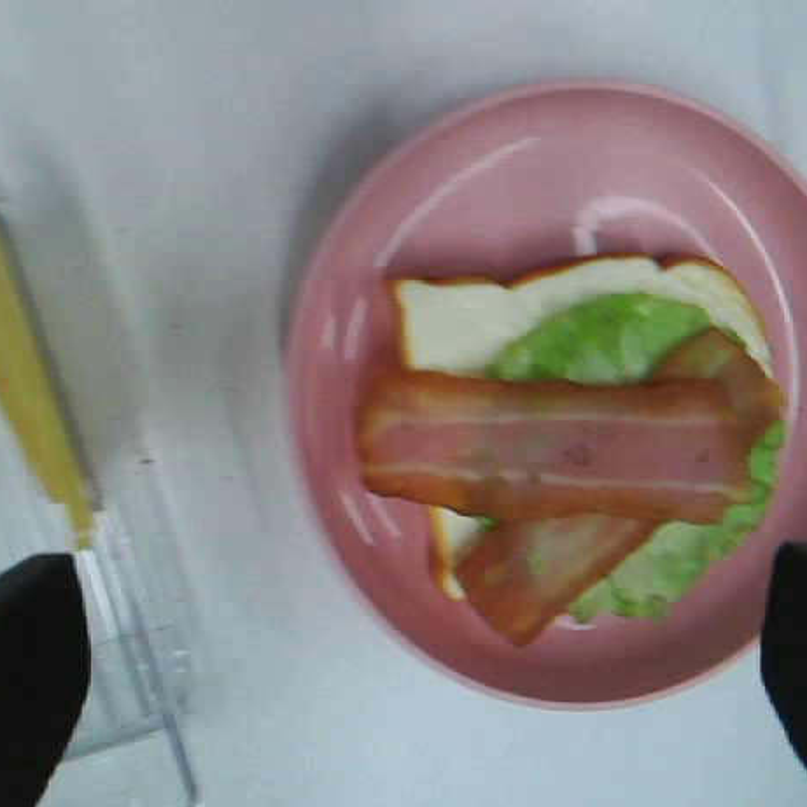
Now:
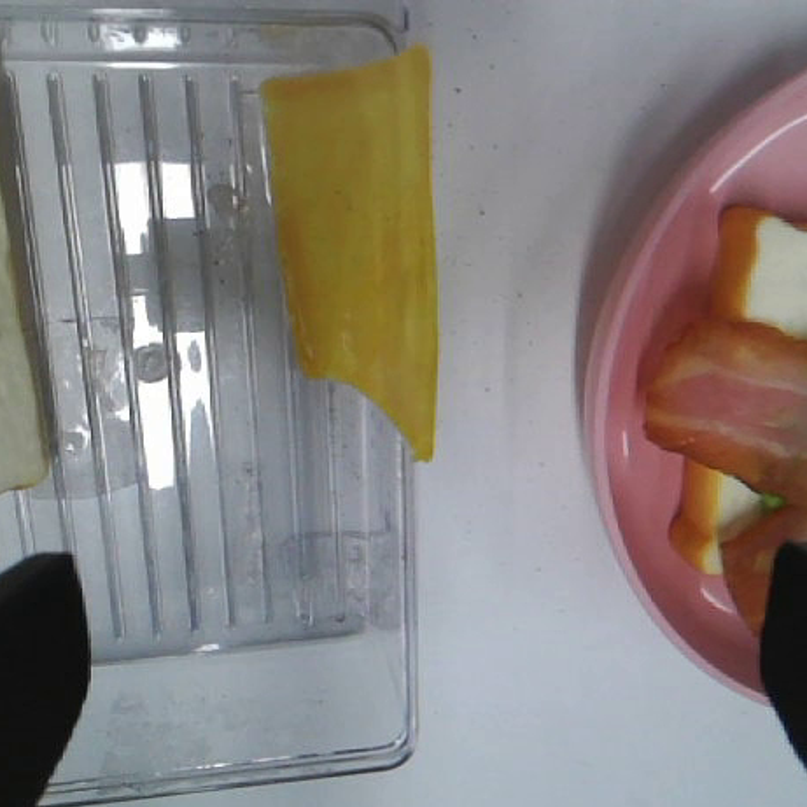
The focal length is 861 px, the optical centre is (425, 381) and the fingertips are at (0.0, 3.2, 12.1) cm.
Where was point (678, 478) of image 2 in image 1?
[420, 519]
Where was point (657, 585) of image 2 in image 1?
[419, 623]
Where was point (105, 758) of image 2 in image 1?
out of view
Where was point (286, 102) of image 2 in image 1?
out of view
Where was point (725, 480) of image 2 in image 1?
[442, 512]
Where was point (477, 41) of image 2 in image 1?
[124, 187]
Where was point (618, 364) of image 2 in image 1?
[325, 430]
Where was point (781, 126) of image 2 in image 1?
[418, 198]
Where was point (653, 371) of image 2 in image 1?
[358, 431]
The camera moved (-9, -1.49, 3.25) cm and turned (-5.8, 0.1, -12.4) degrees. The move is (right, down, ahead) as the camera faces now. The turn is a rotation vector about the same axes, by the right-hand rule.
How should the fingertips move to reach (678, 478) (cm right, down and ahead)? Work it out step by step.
Same point in image 1: (420, 519)
Lens distortion: small
Corrected for the turn = (420, 519) rotated by (5.8, -0.1, 12.4) degrees = (399, 427)
Shift in x = 399 - 678 = -279 px
Pixels from centre = 399 - 425 = -26 px
Depth = (focal length * move right - pixels from centre * move ahead) / shift = (861 * (-9) - (-26) * 3.25) / (-279) = (-7749 - (-84.5)) / (-279) = -7664.5 / (-279) = 27.5 cm
Right of the camera = (x - centre x) * depth / focal length = (678 - 425) * 27.5 / 861 = 8.1 cm
Down from the camera = (y - centre y) * depth / focal length = (478 - 381) * 27.5 / 861 = 3.1 cm
Offset = (right, down, depth) - fingertips = (8.1, 3.1, 27.5) - (0.0, 3.2, 12.1) = (8.1, -0.1, 15.4) cm
Would the fingertips close on that exact spot? no
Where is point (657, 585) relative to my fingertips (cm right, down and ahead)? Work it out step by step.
Same point in image 1: (419, 623)
Lens distortion: small
Corrected for the turn = (419, 623) rotated by (5.8, -0.1, 12.4) degrees = (376, 525)
Shift in x = 376 - 657 = -281 px
Pixels from centre = 376 - 425 = -49 px
Depth = (focal length * move right - pixels from centre * move ahead) / shift = (861 * (-9) - (-49) * 3.25) / (-281) = (-7749 - (-159.25)) / (-281) = -7589.75 / (-281) = 27.0 cm
Right of the camera = (x - centre x) * depth / focal length = (657 - 425) * 27.0 / 861 = 7.3 cm
Down from the camera = (y - centre y) * depth / focal length = (585 - 381) * 27.0 / 861 = 6.4 cm
Offset = (right, down, depth) - fingertips = (7.3, 6.4, 27.0) - (0.0, 3.2, 12.1) = (7.3, 3.2, 14.9) cm
Would the fingertips close on that exact spot? no
